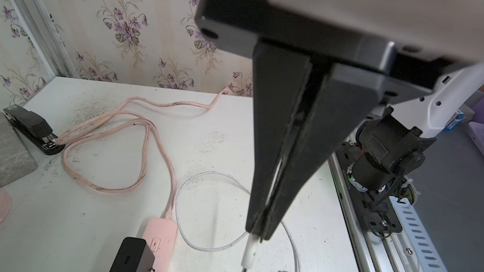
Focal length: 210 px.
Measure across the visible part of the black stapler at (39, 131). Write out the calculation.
Actual size ≈ 14.1 cm
Edges: (11, 106), (61, 151)
Size in pixels = √((61 - 11)² + (151 - 106)²) = 67 px
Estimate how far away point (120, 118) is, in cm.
49.2
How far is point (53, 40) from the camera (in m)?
0.57
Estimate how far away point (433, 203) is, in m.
0.41
